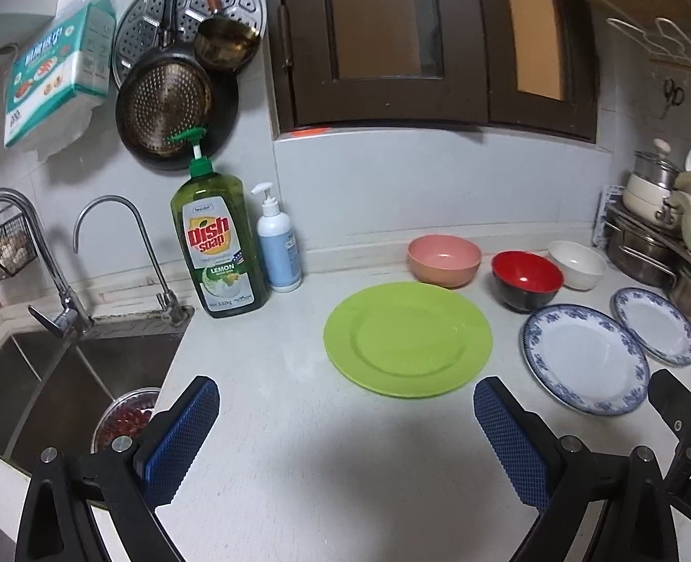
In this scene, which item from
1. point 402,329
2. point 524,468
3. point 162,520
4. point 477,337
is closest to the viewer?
point 524,468

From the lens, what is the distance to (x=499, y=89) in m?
0.47

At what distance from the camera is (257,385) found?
34.7cm

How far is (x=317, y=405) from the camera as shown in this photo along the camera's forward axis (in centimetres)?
31.7

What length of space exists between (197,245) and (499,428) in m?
0.42

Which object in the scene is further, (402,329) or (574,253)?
(574,253)

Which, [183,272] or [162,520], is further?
[183,272]

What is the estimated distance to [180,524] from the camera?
0.624 ft

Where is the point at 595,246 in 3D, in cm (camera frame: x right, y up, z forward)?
(62.5, 9.1, 57.9)

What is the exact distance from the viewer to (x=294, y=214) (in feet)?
1.71

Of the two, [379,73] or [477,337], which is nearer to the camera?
[477,337]

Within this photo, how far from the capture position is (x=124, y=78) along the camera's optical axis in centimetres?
33.7

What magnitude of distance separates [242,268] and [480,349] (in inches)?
13.54

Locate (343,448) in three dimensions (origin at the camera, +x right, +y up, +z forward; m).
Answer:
(-0.002, -0.162, 0.268)

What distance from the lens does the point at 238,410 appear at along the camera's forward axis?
0.32 metres

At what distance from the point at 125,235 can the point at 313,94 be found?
17.67 inches

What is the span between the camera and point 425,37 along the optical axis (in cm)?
42.1

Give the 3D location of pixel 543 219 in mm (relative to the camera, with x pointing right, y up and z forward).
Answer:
(430, 138, 561)

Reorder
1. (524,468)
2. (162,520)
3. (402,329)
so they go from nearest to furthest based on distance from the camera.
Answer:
1. (524,468)
2. (162,520)
3. (402,329)

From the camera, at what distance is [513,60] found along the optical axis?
0.44m

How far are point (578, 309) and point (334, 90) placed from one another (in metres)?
0.54

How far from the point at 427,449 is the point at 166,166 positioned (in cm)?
54.0

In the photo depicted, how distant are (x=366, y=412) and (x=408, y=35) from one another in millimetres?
603
